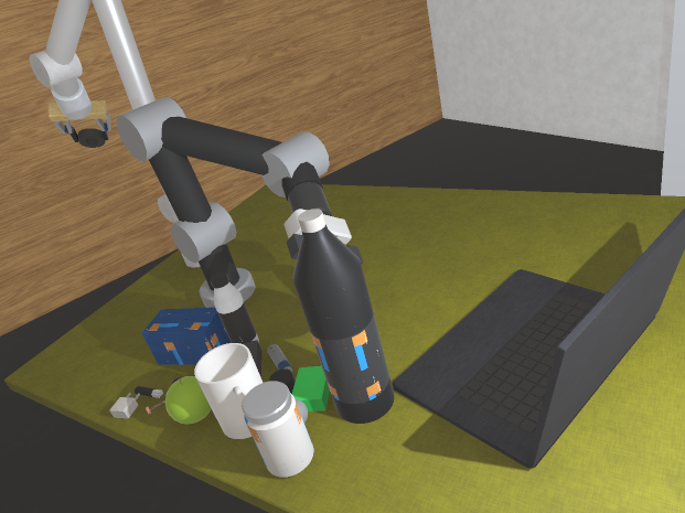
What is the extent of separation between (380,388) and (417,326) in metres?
0.197

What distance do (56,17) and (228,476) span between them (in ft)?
2.857

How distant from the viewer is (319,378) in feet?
2.675

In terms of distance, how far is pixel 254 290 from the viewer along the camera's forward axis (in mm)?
1116

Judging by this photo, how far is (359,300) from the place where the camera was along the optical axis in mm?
664

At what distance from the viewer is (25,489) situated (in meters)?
1.924

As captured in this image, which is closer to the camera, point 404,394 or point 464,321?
point 404,394

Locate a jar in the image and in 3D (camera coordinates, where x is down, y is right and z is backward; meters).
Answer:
(277,428), at (0.210, -0.080, -0.656)

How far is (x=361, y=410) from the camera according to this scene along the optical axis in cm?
74.0

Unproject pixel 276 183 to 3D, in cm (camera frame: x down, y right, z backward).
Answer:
(-12.7, -11.6, -94.1)

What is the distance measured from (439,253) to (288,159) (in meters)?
0.371

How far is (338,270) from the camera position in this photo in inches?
25.14

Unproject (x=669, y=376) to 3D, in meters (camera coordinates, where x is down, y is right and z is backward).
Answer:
(0.157, 0.426, -0.701)

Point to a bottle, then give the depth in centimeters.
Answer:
(341, 322), 66.3 centimeters

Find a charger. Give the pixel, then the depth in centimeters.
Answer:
[125,406], 87.4 centimeters

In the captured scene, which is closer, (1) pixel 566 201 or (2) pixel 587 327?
(2) pixel 587 327

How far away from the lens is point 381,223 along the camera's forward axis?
1.247 metres

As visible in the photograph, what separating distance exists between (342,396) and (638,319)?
0.401 metres

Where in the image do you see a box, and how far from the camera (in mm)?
(184, 334), 917 mm

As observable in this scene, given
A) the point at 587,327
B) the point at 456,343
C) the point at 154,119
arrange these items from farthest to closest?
the point at 154,119 → the point at 456,343 → the point at 587,327

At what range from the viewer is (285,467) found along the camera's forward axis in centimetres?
69.0
